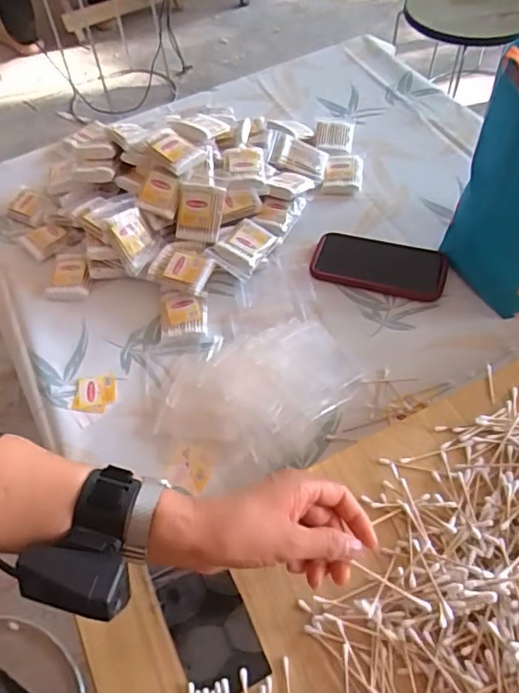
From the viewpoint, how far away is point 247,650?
43.6cm

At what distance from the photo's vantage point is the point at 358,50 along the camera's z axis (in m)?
1.090

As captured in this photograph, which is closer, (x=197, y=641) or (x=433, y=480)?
(x=197, y=641)

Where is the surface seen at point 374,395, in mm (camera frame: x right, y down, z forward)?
(131, 56, 632)

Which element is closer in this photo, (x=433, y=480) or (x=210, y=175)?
(x=433, y=480)

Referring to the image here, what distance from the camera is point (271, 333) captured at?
0.673 metres

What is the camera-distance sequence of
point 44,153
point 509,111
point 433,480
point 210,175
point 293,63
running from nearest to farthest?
point 433,480
point 509,111
point 210,175
point 44,153
point 293,63

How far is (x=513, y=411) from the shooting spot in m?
0.540

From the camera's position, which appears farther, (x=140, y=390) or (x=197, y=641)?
(x=140, y=390)

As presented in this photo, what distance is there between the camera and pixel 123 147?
2.464 ft

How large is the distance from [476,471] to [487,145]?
1.225 feet

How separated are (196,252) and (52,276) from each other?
19.8 centimetres

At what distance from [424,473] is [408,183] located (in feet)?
1.642

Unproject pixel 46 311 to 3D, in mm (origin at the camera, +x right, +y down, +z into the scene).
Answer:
(-281, -46, 732)

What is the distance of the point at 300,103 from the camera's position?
3.265 ft

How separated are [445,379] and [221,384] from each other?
26.0 cm

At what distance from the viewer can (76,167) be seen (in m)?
0.760

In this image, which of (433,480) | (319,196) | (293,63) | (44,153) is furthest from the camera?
(293,63)

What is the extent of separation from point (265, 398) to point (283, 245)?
0.264 metres

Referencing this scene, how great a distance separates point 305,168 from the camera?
83.7 cm

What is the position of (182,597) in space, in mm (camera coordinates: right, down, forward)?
(-64, 209, 462)

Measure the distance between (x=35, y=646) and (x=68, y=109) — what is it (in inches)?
64.13

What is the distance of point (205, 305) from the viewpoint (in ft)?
2.353
